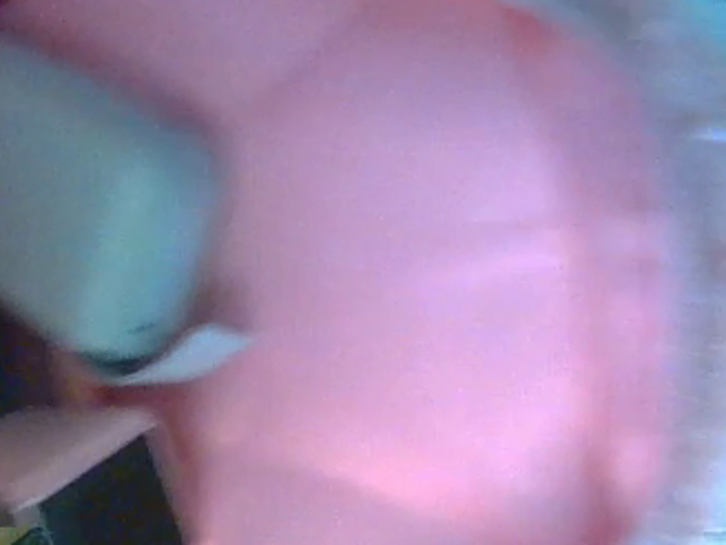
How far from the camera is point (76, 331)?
0.772ft

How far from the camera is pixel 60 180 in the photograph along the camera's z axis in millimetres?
236

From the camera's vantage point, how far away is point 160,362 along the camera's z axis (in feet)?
0.817

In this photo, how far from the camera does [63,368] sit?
0.263 meters

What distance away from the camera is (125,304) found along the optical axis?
0.772ft

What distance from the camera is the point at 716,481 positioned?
25.8cm
